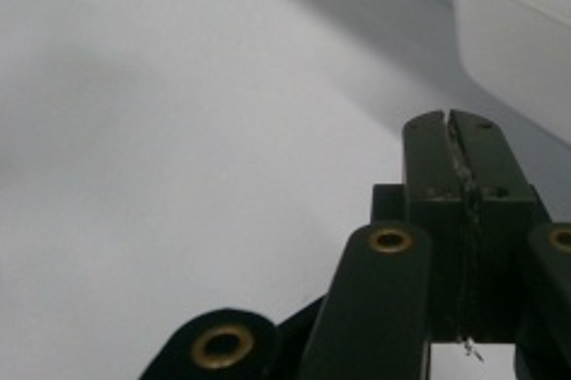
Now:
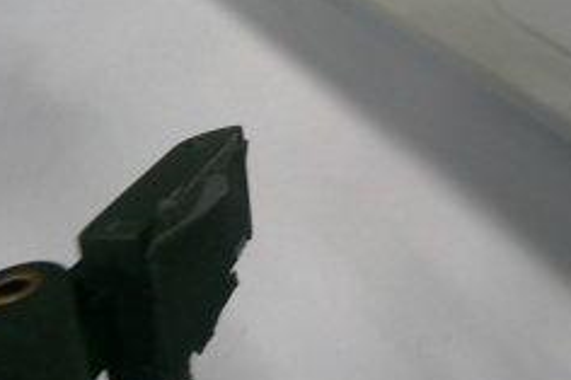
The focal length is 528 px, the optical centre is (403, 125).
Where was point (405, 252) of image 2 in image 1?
hidden
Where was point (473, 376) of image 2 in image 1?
hidden
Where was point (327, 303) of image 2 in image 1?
hidden
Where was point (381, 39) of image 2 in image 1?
[435, 15]
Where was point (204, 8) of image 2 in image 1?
out of view
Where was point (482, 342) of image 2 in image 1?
hidden
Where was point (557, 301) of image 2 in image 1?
out of view
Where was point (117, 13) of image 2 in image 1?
out of view
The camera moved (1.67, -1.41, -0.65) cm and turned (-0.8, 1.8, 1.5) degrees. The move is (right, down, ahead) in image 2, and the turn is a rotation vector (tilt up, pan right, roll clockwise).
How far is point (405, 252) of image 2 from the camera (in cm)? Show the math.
In image 1: hidden, so can't triangulate
Estimated depth ≈ 18.4 cm
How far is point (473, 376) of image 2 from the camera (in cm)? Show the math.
In image 1: hidden, so can't triangulate
Estimated depth ≈ 15.8 cm
